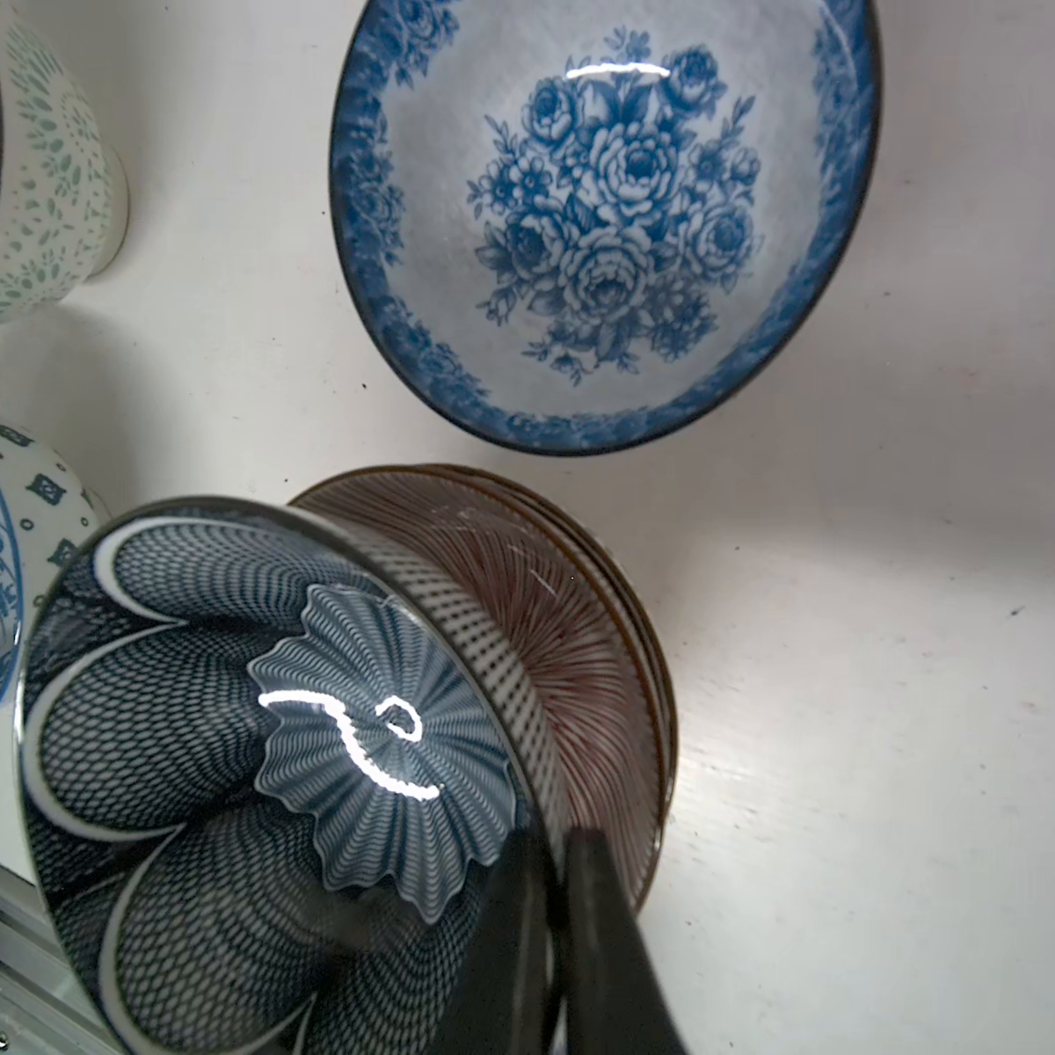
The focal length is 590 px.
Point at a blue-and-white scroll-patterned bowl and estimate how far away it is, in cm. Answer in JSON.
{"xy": [600, 173], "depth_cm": 16.4}
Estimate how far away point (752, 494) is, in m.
0.169
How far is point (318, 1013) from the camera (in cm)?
12.4
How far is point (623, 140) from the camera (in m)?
0.160
